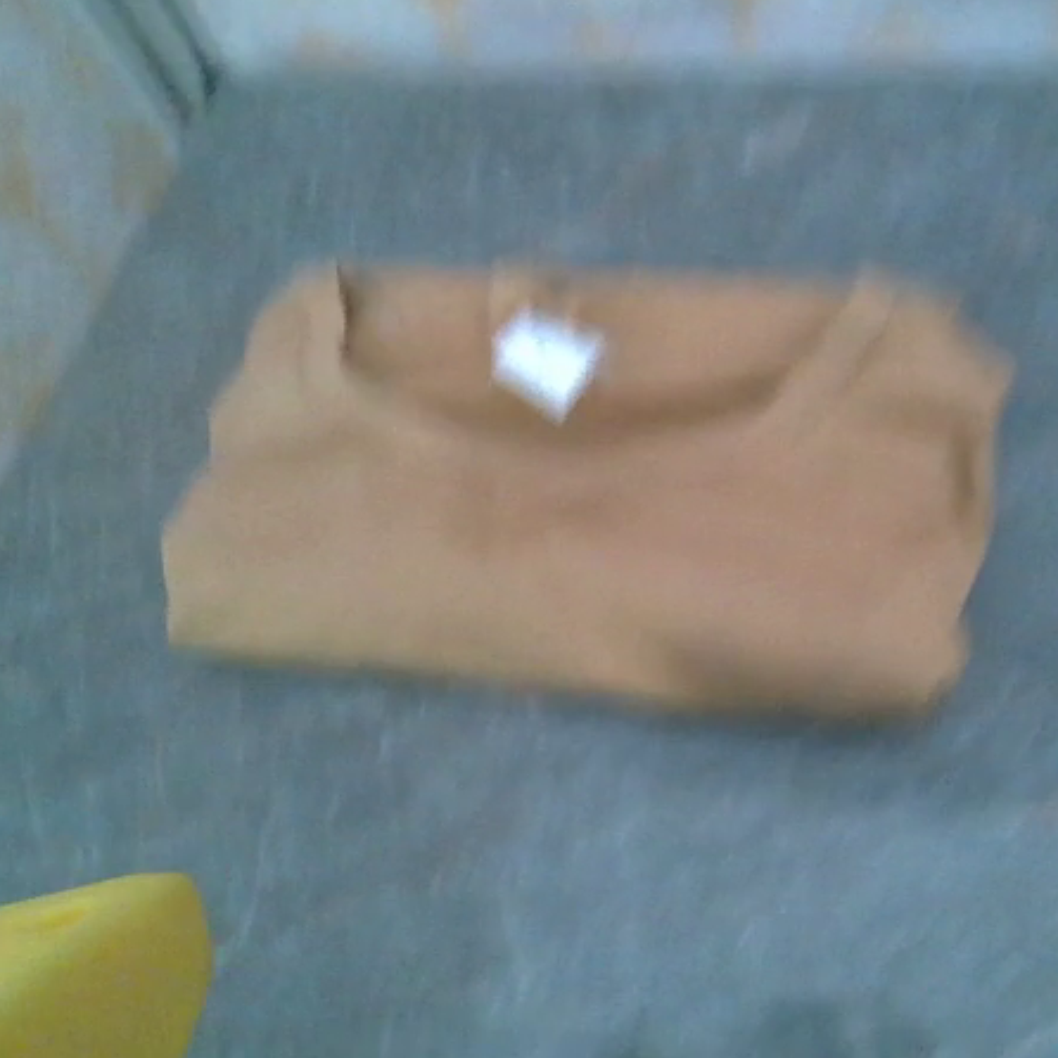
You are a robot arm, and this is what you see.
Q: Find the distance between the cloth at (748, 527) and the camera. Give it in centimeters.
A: 26.0 cm
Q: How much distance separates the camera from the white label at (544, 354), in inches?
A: 10.5 in
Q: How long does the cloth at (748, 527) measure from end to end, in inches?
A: 9.4 in
